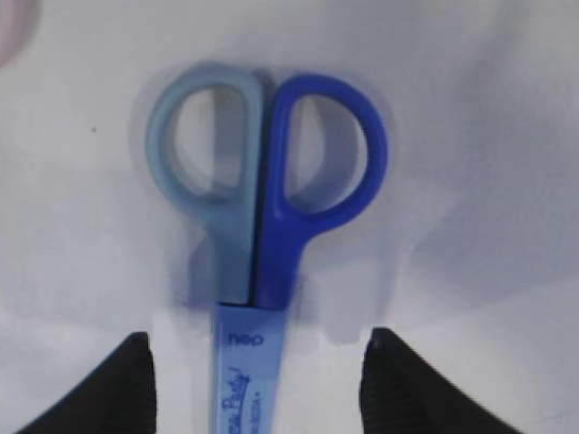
**Question:** To line the hand up with the blue scissors at (x=259, y=233), how far left or right, and how far up or down? (in inches) A rough figure will do. Answer in a sentence.
**Answer:** For a straight-on approach to the blue scissors at (x=259, y=233), shift the end effector 0 in to the right and 1 in up.

